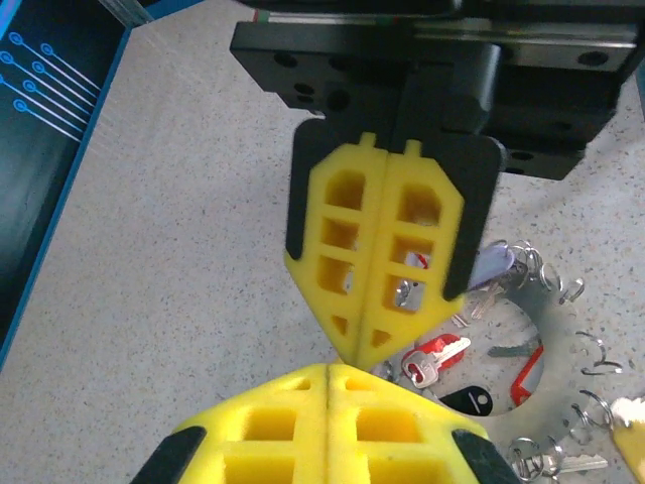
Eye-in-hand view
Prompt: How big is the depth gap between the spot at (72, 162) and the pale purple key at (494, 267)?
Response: approximately 0.350 m

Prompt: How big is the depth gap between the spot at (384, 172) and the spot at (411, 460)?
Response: approximately 0.042 m

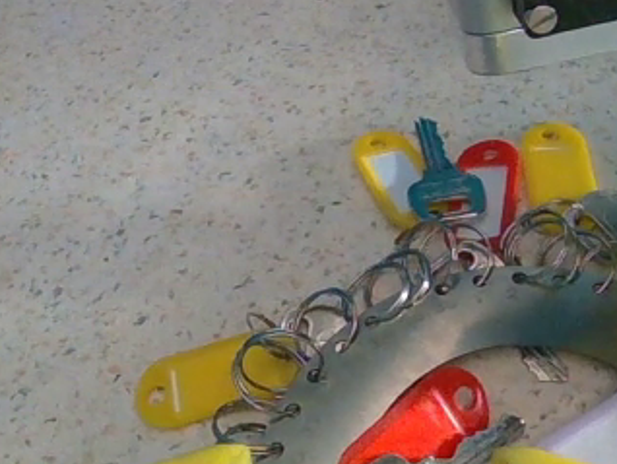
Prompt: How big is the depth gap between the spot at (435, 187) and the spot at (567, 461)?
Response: approximately 0.164 m

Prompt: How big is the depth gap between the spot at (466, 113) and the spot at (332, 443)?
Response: approximately 0.071 m

